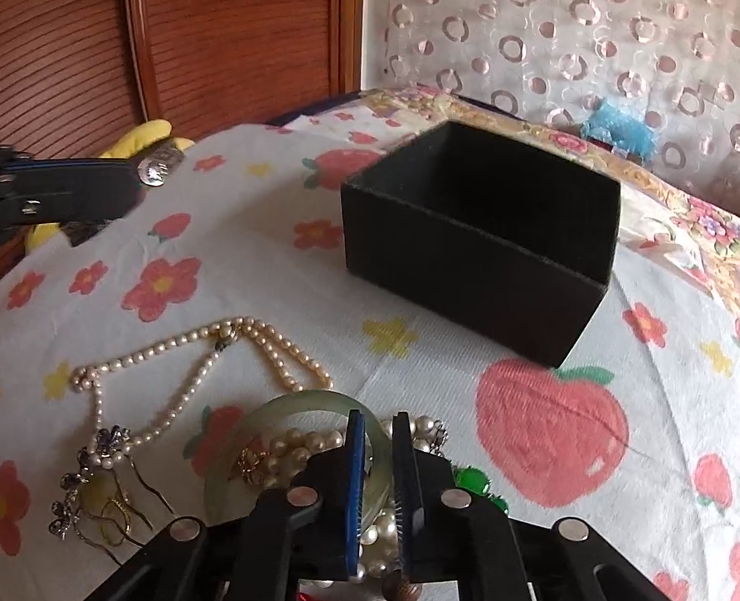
The spot at x=372, y=528 is at a depth of 106 millimetres.
The picture puts the spot at x=484, y=75 at a depth of 1727 millimetres.
From where the picture was taken, the spot at x=658, y=261 is about 592 millimetres away.
In this photo, of the spot at x=701, y=352 and the spot at x=481, y=509, the more distant one is the spot at x=701, y=352.
The distance between the camera and the spot at x=345, y=97 comes out to 1163 millimetres.
